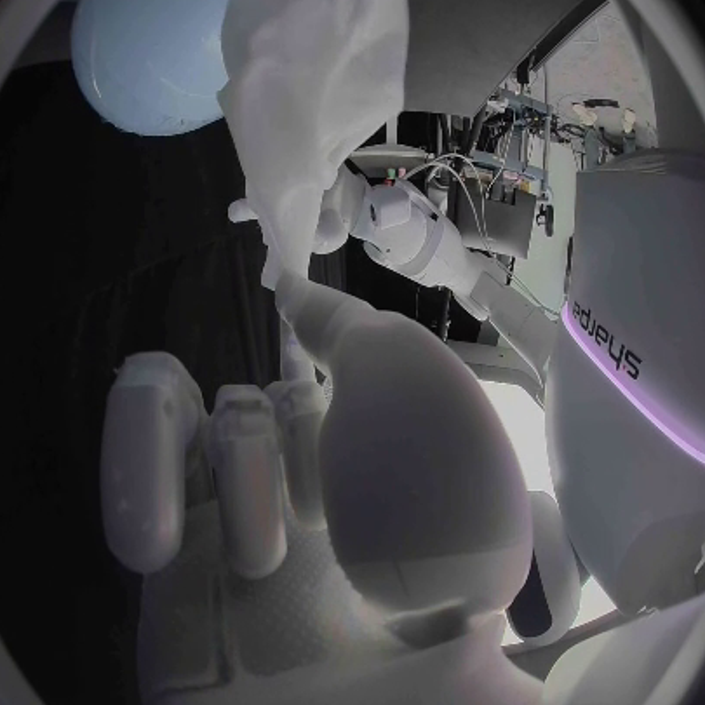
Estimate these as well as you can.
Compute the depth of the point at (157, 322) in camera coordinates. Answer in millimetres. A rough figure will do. Relative to the camera, the point at (157, 322) sits at a depth of 575 mm.
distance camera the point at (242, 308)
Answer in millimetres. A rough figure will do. The point at (242, 308) appears at a camera distance of 1057 mm.
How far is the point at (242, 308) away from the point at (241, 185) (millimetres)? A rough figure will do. The straight-line distance between the point at (242, 308) and the point at (241, 185) is 466 mm.
